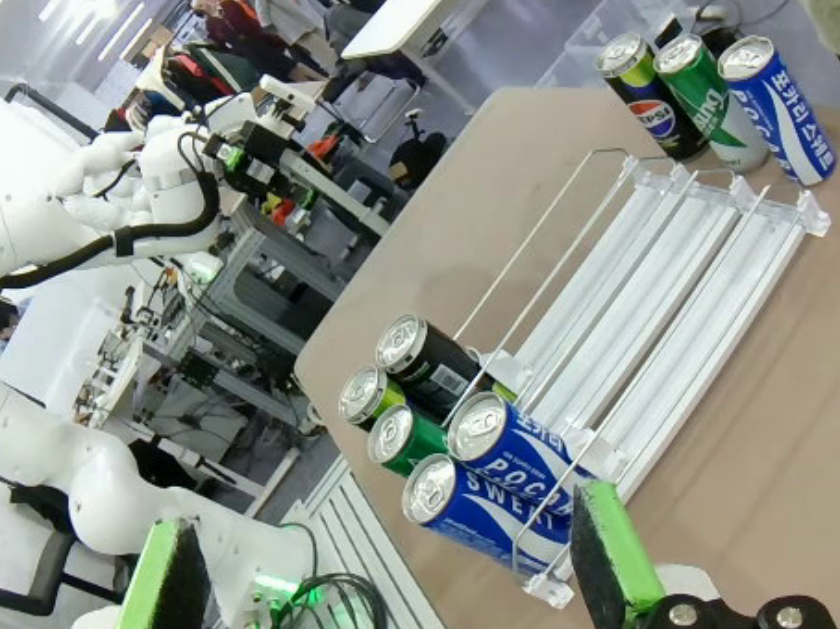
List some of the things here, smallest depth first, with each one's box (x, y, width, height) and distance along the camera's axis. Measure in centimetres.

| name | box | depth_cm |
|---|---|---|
| blue soda can | [448, 392, 144, 122] | 43.6 |
| blue soda can | [401, 453, 169, 122] | 44.1 |
| blue soda can | [718, 35, 118, 150] | 44.6 |
| black soda can | [376, 314, 118, 106] | 57.3 |
| white can rack | [455, 150, 376, 457] | 57.7 |

